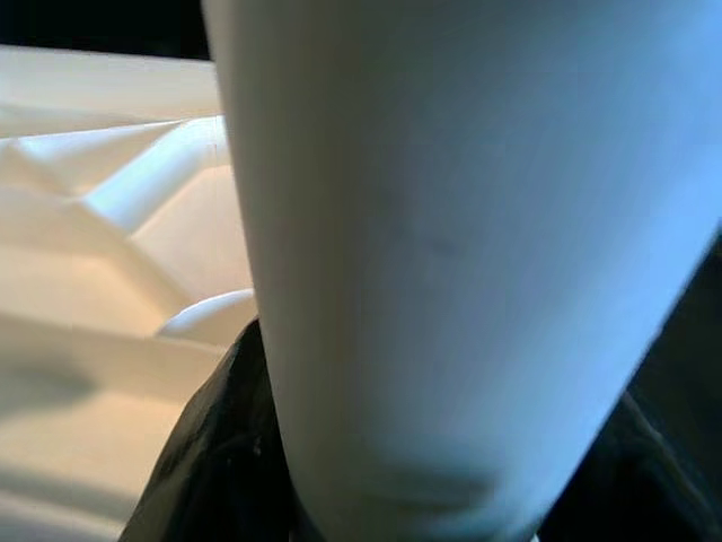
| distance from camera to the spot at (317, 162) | 0.045 metres |
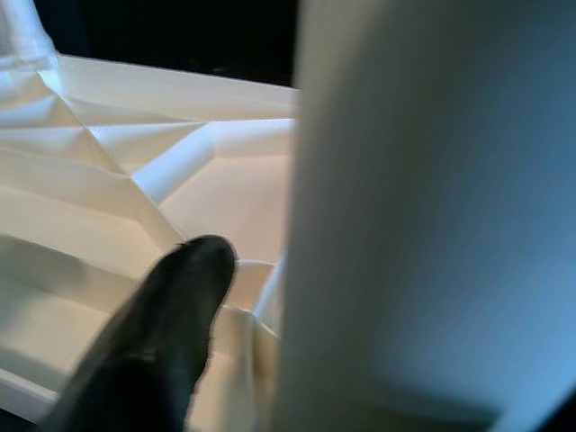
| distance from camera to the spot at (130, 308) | 0.065 metres |
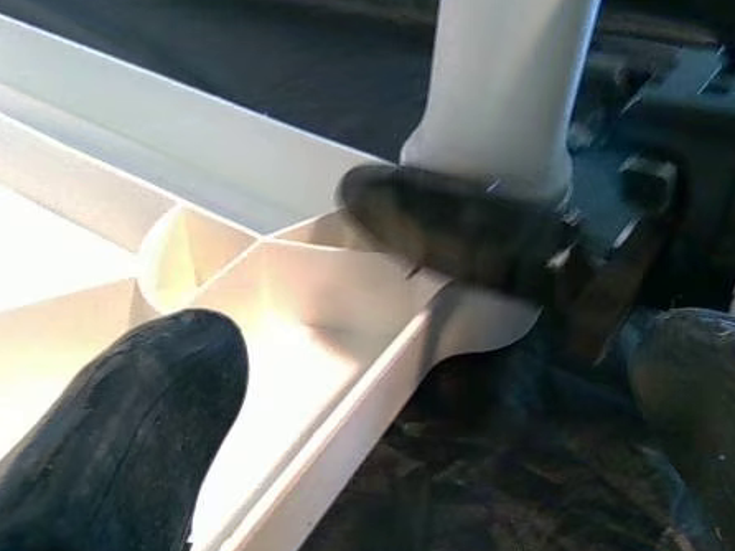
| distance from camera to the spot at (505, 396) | 0.197 metres |
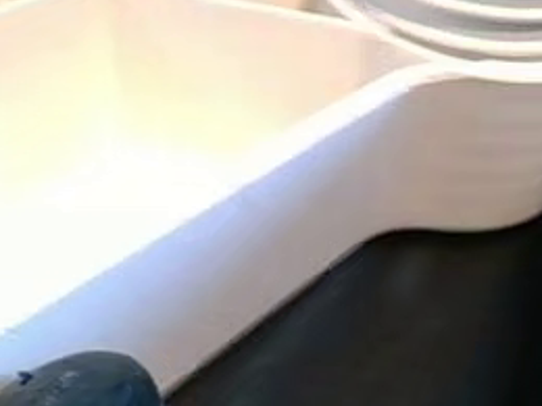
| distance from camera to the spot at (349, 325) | 0.145 metres |
